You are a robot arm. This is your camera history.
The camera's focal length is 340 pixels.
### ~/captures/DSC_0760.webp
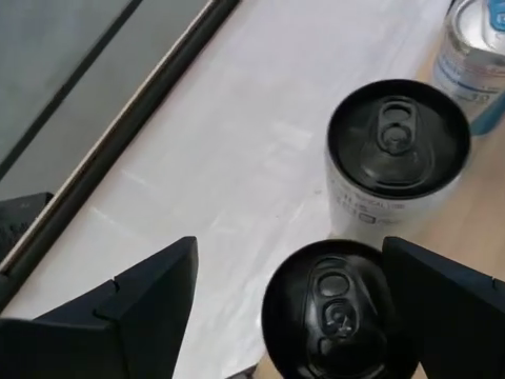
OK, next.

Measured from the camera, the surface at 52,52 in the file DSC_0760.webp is 64.9 inches away.
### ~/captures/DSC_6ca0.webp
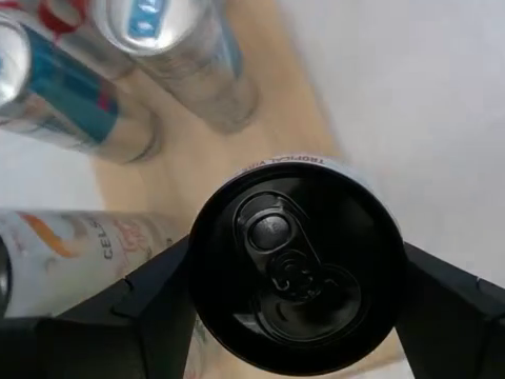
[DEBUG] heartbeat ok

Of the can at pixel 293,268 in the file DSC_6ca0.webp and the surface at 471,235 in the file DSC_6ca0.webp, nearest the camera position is the can at pixel 293,268 in the file DSC_6ca0.webp.
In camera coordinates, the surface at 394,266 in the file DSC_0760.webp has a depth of 3.8 inches.
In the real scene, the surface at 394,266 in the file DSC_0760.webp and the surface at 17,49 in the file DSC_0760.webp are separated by 84.1 inches, point to point.
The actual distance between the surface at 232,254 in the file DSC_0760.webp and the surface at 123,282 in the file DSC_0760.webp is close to 11.4 inches.
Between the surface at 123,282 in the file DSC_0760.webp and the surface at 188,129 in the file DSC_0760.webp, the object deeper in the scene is the surface at 188,129 in the file DSC_0760.webp.
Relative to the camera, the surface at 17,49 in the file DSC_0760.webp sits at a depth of 67.1 inches.
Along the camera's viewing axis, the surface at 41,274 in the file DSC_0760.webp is 15.4 inches out.
